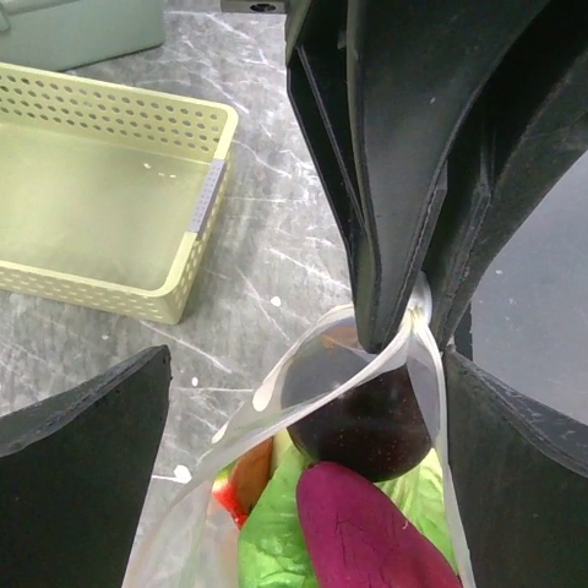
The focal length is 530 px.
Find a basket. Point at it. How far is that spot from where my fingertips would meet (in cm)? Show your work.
Where the fingertips would meet: pixel (302, 359), depth ~ 14.9 cm
Basket: pixel (38, 186), depth ~ 55.1 cm
Forward = object depth - fingertip depth = 55.1 - 14.9 = 40.2 cm
Right of the fingertips ~ -29.4 cm
Down from the fingertips ~ -13.4 cm
Distance = sqrt(forward**2 + right**2 + down**2) = sqrt(40.2**2 + (-29.4)**2 + (-13.4)**2) = 51.6 cm
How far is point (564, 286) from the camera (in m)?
0.541
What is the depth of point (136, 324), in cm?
49.4
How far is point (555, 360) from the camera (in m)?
0.504
